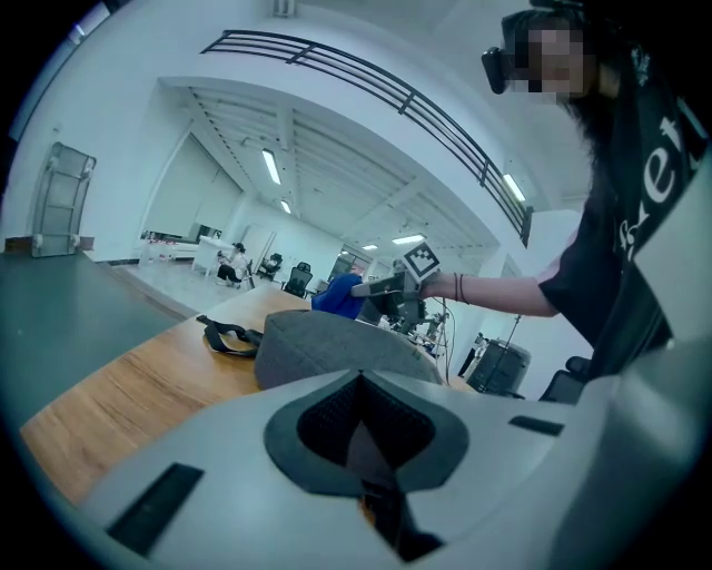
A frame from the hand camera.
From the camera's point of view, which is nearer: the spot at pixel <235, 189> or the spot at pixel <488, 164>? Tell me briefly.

Closer: the spot at pixel <488, 164>

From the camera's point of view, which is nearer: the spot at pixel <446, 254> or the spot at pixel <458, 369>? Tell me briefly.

Closer: the spot at pixel <458, 369>

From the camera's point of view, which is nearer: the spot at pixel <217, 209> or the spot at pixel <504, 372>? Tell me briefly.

Closer: the spot at pixel <504, 372>

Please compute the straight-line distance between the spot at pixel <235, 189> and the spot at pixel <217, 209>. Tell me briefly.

Straight line: 0.96 metres.

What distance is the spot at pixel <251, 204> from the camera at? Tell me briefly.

4.73 metres.

